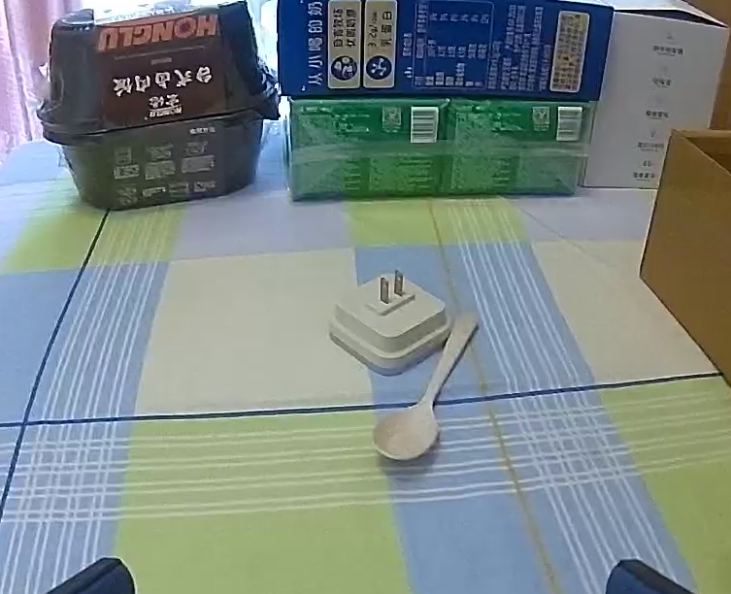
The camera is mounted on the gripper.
Operator: What is the distance between the dark lidded food container @ (155, 106) and the pale spoon @ (406, 435), measured point to point? Answer in inches. Use a full sentence.
Robot: The real-world distance between the dark lidded food container @ (155, 106) and the pale spoon @ (406, 435) is approximately 13.2 in.
Operator: what is distance between the white plug adapter @ (389, 331) and the white carton @ (663, 96)
Answer in inches. Use a full sentence.
Robot: The actual distance between the white plug adapter @ (389, 331) and the white carton @ (663, 96) is close to 15.0 in.
Operator: what is distance of the pale spoon @ (406, 435) to the camera
Answer in inches. Use a full sentence.
Robot: The estimated depth of the pale spoon @ (406, 435) from the camera is 15.7 in.
Operator: Please give distance of the spot at pixel (400, 577) from the spot at pixel (604, 535). Answer in inches. Use a full sentence.
Robot: The distance of the spot at pixel (400, 577) from the spot at pixel (604, 535) is about 4.4 in.
Operator: Find the distance between the spot at pixel (275, 208) and the spot at pixel (107, 36). Answer in inches. Use a full sentence.
Robot: The segment joining the spot at pixel (275, 208) and the spot at pixel (107, 36) has a length of 8.1 in.
Operator: Which one's further back, the white plug adapter @ (389, 331) or the dark lidded food container @ (155, 106)? Use a full sentence.
Robot: Of the pair the white plug adapter @ (389, 331) and the dark lidded food container @ (155, 106), the one farther out is the dark lidded food container.
